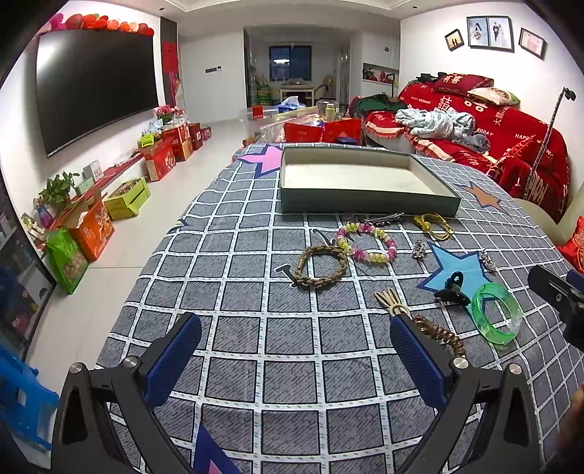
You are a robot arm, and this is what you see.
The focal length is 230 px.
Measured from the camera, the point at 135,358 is 6 centimeters away.
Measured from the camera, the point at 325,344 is 16 centimeters away.
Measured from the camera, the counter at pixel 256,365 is 15 centimeters away.
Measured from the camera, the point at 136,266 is 100 centimeters away.
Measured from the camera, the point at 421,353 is 7 centimeters away.
